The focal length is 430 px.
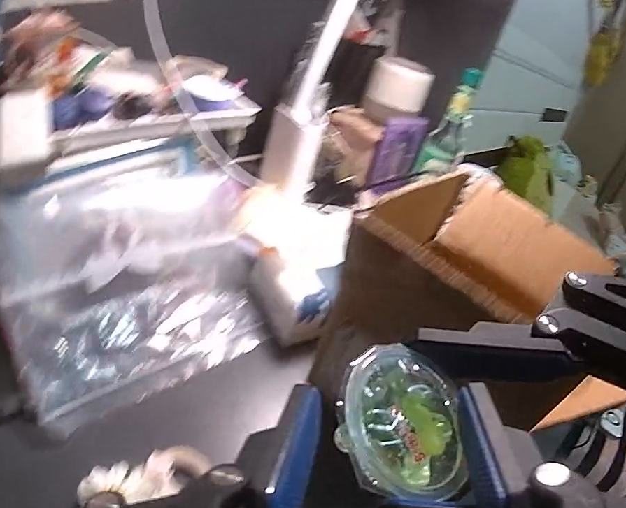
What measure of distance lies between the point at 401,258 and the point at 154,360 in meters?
0.22

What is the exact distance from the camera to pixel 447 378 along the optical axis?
4.75 inches

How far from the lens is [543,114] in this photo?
4.451 ft

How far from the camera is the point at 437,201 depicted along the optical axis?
12.57 inches

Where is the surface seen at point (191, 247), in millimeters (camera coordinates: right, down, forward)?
(-106, -6, 362)

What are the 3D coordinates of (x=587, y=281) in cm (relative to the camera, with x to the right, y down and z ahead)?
(10.2, 0.9, 13.7)

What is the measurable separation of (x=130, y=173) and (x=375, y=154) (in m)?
0.37

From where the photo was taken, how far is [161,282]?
0.34 meters

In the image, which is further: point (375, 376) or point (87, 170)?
point (87, 170)

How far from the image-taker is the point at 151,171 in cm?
35.0

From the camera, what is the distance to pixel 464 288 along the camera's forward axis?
0.20 metres

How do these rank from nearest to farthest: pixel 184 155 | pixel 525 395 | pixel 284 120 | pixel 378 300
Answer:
pixel 525 395 < pixel 378 300 < pixel 184 155 < pixel 284 120

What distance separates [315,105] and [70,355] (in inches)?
17.76

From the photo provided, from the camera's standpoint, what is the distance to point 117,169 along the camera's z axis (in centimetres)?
32.4

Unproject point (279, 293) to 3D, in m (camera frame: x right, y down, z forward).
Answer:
(-0.030, 0.034, 0.373)

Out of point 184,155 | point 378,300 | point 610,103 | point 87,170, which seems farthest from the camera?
point 610,103

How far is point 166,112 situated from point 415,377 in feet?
1.03

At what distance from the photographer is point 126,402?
294 millimetres

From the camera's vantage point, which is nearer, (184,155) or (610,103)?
(184,155)

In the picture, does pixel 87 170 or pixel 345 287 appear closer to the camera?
pixel 345 287

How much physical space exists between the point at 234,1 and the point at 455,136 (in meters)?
0.35

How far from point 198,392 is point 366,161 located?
1.368ft

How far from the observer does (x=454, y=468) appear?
0.346ft
